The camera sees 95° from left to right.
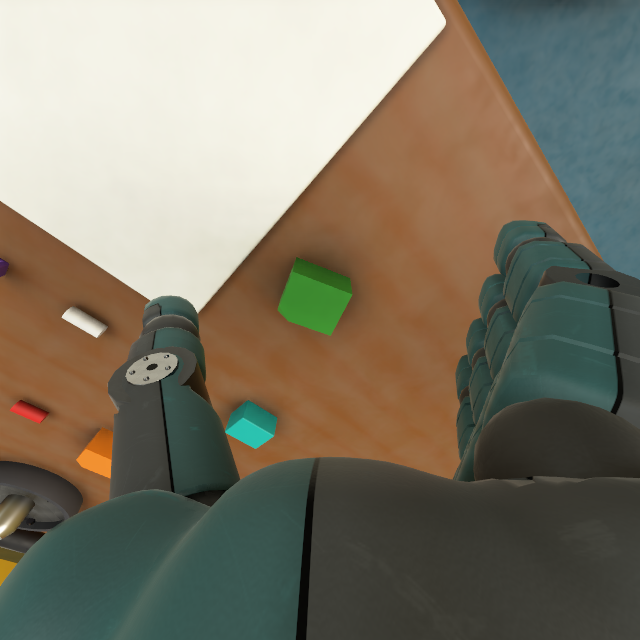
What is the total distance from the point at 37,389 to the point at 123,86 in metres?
0.382

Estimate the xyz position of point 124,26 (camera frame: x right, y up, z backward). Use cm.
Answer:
(-12.4, 18.7, -18.6)

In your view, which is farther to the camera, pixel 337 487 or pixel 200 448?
pixel 200 448

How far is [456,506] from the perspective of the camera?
0.102ft

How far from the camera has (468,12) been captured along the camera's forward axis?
73.1 centimetres

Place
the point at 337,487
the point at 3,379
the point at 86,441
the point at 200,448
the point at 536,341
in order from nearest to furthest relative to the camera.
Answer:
the point at 337,487 < the point at 536,341 < the point at 200,448 < the point at 3,379 < the point at 86,441

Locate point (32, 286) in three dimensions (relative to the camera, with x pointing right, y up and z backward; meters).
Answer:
(-0.291, 0.034, -0.295)

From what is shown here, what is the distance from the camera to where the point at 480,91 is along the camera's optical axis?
0.668ft

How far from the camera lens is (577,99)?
818mm

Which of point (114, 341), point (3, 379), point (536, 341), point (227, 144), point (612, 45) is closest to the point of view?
point (536, 341)

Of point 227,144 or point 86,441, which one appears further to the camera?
point 86,441

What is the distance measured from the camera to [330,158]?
0.224 metres

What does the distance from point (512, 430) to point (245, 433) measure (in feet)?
1.199

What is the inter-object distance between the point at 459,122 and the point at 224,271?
0.737 feet

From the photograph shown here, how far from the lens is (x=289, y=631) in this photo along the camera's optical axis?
0.021 m

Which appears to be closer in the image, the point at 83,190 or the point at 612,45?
the point at 83,190

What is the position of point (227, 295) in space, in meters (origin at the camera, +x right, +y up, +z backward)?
(-0.094, 0.025, -0.296)

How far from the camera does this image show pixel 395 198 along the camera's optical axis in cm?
24.2

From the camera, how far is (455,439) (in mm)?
410

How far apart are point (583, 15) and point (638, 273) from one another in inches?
34.22

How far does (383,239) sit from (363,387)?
18.4 cm

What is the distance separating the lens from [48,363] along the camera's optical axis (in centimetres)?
35.2

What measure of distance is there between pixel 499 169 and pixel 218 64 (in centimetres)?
21.8
